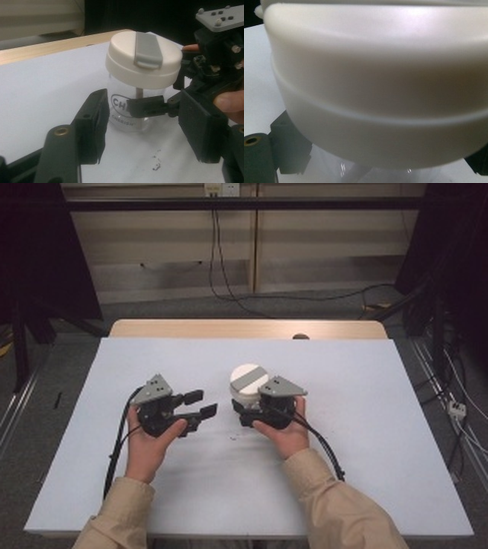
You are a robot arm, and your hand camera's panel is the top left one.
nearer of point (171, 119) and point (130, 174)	Point (130, 174)
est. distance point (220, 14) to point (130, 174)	0.190 m
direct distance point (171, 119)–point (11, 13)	1.464 m
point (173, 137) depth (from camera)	0.231 m
